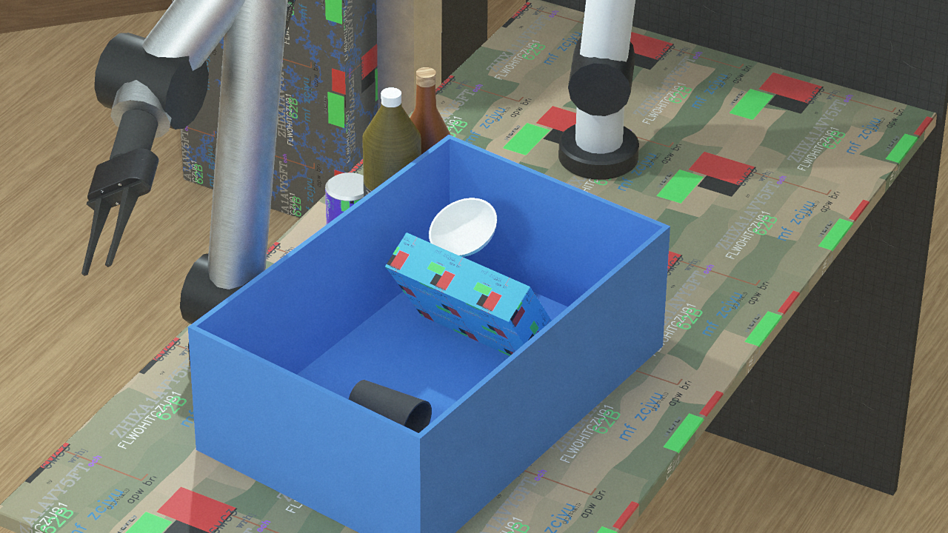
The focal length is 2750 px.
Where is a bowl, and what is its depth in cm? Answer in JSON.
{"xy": [464, 226], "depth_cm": 408.4}
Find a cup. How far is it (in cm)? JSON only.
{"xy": [392, 405], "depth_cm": 389.1}
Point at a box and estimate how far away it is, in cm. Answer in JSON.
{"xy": [466, 295], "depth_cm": 395.7}
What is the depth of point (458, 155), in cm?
417.0
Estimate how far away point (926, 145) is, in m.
4.69
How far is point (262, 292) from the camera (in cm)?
388.9
